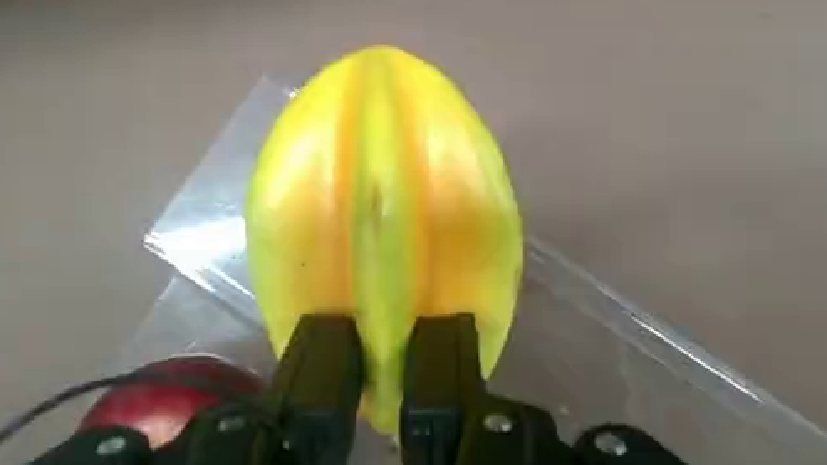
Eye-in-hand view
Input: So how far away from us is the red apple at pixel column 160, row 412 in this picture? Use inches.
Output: 8.1 inches
